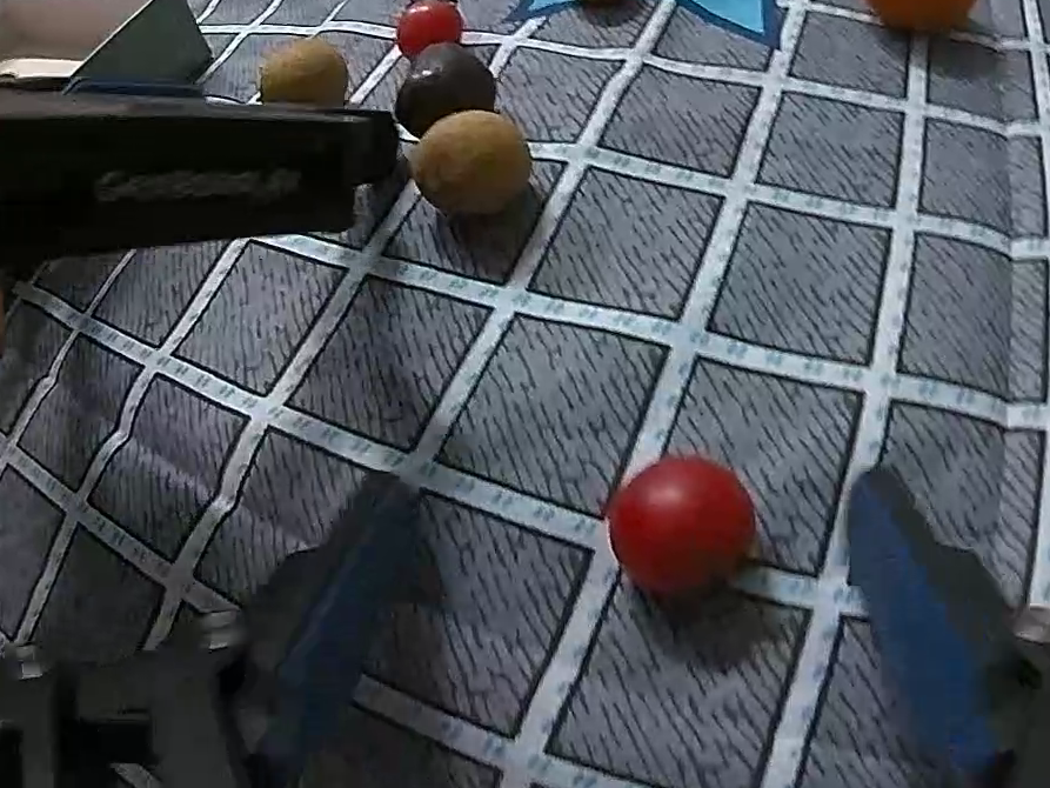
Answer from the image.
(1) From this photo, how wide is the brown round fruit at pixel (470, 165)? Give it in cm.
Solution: 2.7 centimetres
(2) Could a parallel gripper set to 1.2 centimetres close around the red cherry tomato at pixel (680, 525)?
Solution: No
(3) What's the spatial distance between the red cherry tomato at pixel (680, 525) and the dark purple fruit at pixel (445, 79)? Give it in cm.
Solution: 12.3 centimetres
